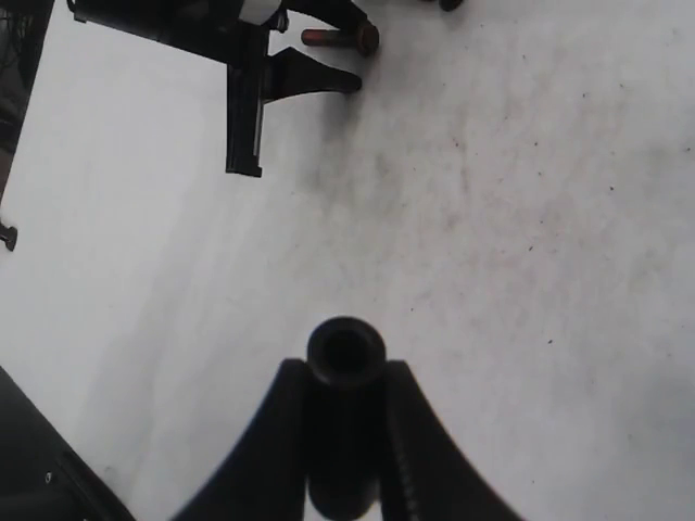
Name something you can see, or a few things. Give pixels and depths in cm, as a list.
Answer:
- black sleeve (345, 353): 10.5 cm

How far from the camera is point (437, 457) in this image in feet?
0.257

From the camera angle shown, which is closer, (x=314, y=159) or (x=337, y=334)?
(x=337, y=334)

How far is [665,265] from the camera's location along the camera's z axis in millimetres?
229

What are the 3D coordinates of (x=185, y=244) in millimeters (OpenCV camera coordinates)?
(-132, 5, 424)

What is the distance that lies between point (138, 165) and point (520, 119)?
0.329 metres

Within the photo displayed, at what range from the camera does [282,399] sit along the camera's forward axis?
94 millimetres

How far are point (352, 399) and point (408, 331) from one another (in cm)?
21.1

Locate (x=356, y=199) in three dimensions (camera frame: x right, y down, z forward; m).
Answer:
(0.002, -0.025, 0.336)

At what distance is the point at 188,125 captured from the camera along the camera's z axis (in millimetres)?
437

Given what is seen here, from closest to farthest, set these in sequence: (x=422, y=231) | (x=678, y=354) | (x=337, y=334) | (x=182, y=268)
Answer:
(x=337, y=334), (x=678, y=354), (x=422, y=231), (x=182, y=268)

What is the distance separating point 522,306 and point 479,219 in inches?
1.99

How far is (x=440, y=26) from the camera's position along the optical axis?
315 millimetres

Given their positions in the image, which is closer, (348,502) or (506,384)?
(348,502)

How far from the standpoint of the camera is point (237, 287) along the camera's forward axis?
1.275 feet

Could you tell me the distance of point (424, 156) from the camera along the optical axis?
310 mm

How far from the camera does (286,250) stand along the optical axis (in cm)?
36.7

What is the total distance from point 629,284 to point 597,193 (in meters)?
0.045
